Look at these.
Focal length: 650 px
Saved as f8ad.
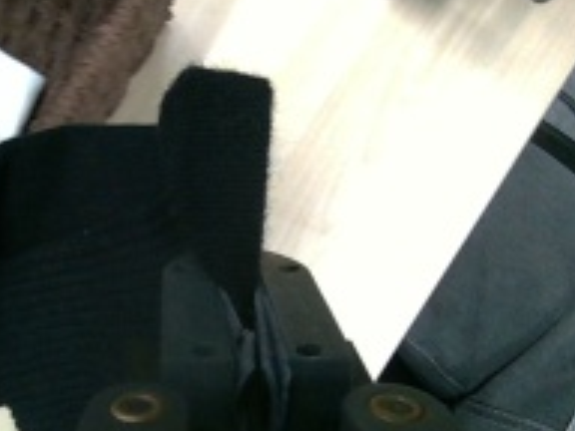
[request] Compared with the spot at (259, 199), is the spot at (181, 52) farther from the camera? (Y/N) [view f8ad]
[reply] Y
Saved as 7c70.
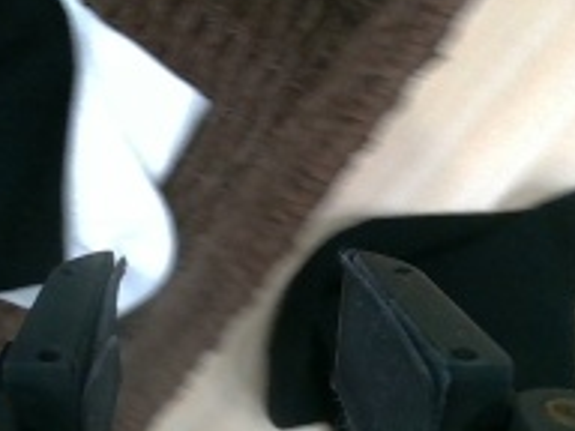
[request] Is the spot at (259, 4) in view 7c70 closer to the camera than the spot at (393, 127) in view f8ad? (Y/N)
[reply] Y
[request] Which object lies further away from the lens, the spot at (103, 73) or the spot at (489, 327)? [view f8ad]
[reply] the spot at (489, 327)
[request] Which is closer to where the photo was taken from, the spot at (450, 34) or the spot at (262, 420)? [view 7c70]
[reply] the spot at (450, 34)
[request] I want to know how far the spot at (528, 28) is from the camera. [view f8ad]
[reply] 39.3 cm
